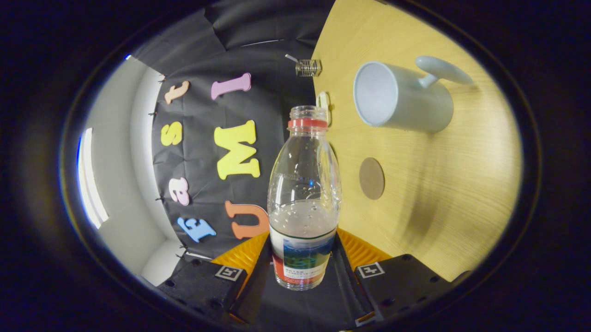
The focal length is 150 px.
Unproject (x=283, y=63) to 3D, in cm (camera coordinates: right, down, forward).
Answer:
(-10.9, -82.1, 75.8)

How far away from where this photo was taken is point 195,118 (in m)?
0.75

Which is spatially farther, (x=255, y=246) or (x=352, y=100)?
(x=352, y=100)

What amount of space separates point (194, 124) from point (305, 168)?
1020 mm

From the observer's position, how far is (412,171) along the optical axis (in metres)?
0.21

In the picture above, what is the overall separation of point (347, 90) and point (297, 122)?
386mm

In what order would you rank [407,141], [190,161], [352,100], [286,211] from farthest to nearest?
[190,161] > [352,100] > [407,141] > [286,211]

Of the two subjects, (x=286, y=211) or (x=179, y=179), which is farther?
(x=179, y=179)

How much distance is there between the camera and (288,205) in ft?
0.31

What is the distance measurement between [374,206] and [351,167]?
16.5 centimetres

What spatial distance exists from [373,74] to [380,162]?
0.24 metres

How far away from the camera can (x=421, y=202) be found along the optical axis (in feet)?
0.61

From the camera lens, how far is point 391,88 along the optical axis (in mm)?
101

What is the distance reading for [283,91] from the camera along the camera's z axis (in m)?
0.79

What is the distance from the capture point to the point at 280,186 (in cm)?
9.7

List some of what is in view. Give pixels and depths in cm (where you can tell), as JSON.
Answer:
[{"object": "wooden table", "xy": [452, 193]}, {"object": "bottle", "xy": [304, 184], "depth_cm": 9.5}, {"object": "white room wall", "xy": [120, 193]}, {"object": "round brown coaster", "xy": [371, 178], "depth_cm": 34.1}, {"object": "pale blue-grey cup", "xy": [401, 99], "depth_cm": 9.8}]

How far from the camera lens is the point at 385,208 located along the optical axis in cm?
29.0

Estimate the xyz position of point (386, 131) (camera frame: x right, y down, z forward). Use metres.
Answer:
(0.182, -0.090, 0.266)
